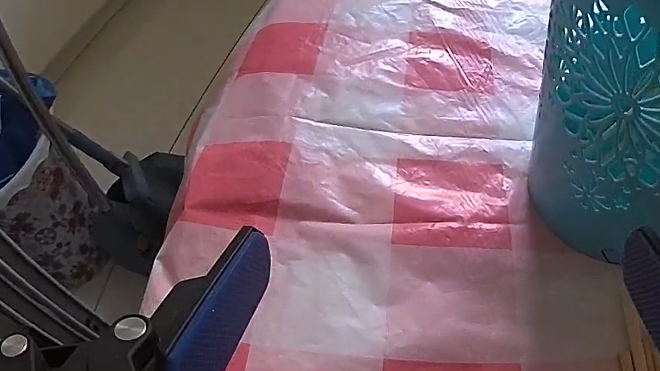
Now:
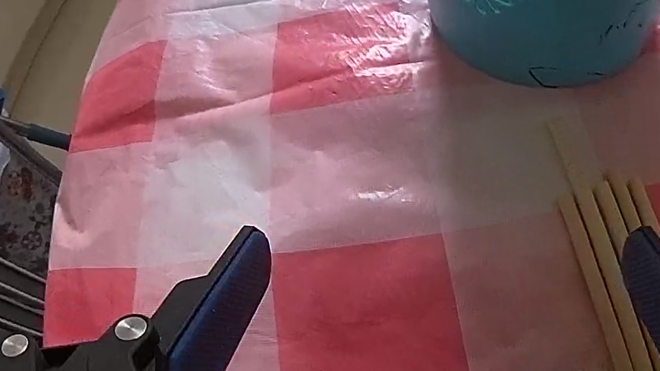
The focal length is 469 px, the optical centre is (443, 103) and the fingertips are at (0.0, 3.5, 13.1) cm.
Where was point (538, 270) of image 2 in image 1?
out of view
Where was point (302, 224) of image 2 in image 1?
[413, 339]
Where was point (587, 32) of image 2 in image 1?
[655, 234]
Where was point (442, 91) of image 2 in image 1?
[534, 253]
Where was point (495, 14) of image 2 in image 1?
[594, 211]
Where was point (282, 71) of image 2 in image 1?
[403, 207]
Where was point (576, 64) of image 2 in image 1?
[637, 251]
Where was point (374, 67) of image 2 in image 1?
[481, 222]
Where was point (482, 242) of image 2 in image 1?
out of view
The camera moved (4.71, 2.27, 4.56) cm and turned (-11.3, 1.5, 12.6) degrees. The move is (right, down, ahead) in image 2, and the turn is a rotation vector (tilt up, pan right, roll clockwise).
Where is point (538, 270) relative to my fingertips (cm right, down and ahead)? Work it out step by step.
In image 1: out of view, so can't triangulate
Depth: about 13.6 cm
Right of the camera: about 2.9 cm
Down from the camera: about 5.1 cm
Offset = (right, down, depth) - fingertips = (2.9, 5.1, 13.6) - (0.0, 3.5, 13.1) = (2.9, 1.6, 0.5) cm
Would the fingertips close on that exact spot? maybe
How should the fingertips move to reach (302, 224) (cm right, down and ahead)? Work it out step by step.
In image 1: (413, 339)
Lens distortion: too large to triangulate
Depth: about 14.7 cm
Right of the camera: about -4.7 cm
Down from the camera: about 4.0 cm
Offset = (right, down, depth) - fingertips = (-4.7, 4.0, 14.7) - (0.0, 3.5, 13.1) = (-4.7, 0.5, 1.6) cm
Would the fingertips close on that exact spot? maybe
